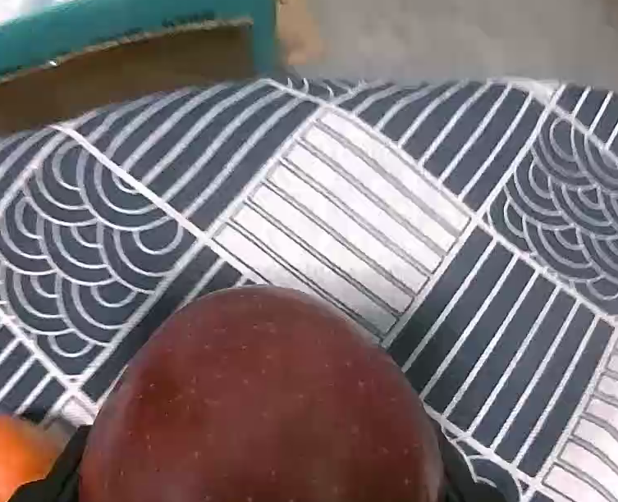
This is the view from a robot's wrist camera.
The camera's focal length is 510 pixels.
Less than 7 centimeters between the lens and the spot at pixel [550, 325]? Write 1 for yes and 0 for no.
0

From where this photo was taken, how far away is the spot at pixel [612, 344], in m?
~0.168 meters

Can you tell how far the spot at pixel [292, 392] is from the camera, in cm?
~7.2 centimeters

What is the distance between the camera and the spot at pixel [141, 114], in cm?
~18.8 centimeters

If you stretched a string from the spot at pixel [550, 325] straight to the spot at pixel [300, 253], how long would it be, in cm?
~9.8 centimeters

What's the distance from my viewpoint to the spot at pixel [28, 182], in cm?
~17.5 centimeters

